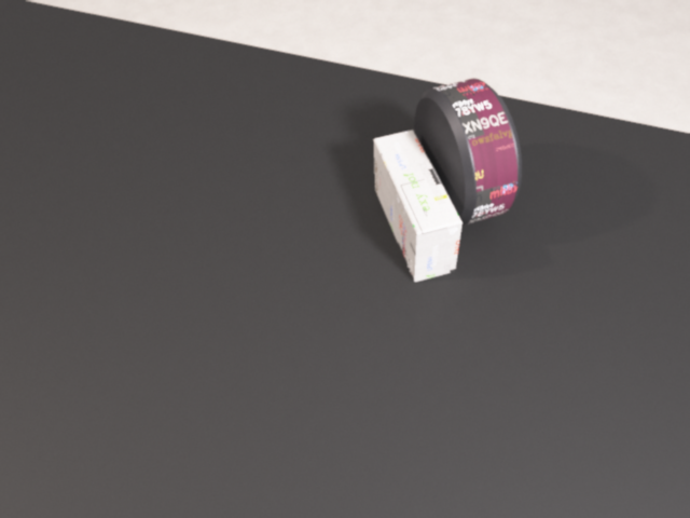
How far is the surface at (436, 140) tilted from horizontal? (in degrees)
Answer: 90
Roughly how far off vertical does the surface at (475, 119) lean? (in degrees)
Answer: 69
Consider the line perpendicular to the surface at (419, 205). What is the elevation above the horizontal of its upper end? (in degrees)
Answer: 90
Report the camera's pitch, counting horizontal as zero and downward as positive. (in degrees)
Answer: 53
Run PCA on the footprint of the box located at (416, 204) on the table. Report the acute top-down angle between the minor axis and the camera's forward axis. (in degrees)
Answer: 75
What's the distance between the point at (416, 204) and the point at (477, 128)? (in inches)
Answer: 2
